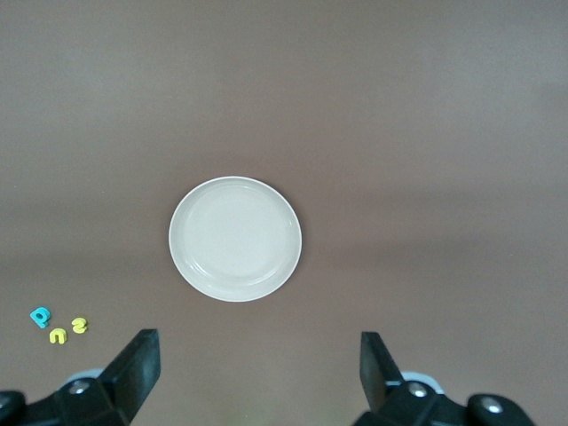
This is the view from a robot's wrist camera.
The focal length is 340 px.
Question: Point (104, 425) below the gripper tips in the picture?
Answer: Yes

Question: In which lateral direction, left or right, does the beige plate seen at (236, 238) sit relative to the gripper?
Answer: Left

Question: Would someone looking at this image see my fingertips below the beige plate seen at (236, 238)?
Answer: Yes

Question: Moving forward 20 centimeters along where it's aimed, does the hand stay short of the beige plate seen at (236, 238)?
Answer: Yes

